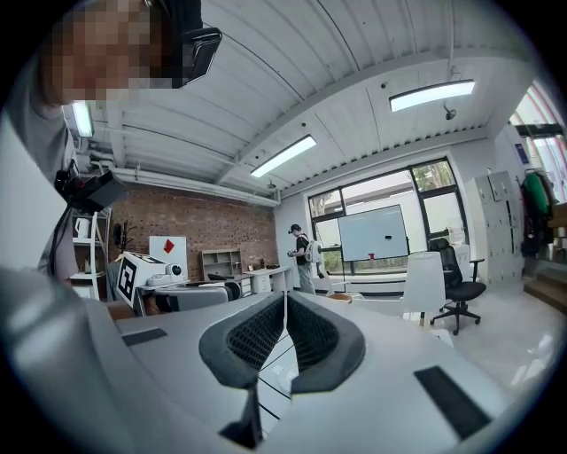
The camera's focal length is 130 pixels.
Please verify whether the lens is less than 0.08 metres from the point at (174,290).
nope
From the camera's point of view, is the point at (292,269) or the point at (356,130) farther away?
The point at (292,269) is more distant.
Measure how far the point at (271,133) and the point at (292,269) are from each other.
~3.35 metres
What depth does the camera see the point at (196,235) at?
Approximately 2.42 metres.
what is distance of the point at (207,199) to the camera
The depth is 2.72 metres.
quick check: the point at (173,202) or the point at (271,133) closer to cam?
The point at (271,133) is nearer the lens.
